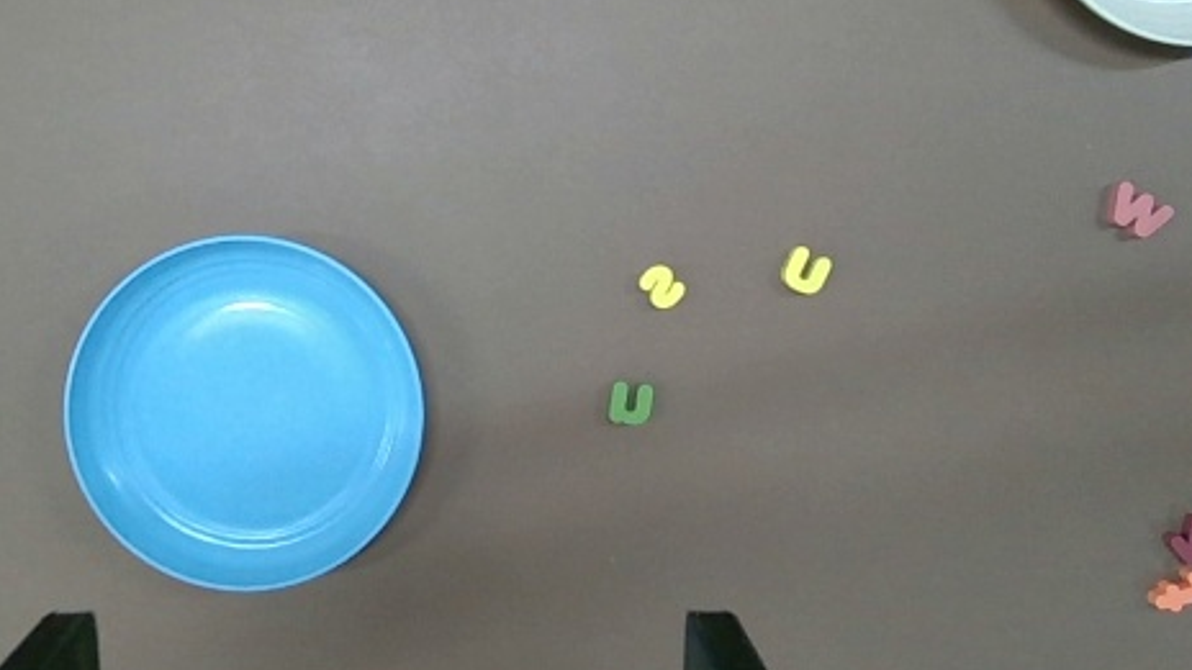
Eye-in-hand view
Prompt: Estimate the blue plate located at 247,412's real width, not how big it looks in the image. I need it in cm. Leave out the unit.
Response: 19.9

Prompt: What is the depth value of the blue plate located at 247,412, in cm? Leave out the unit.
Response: 56.7

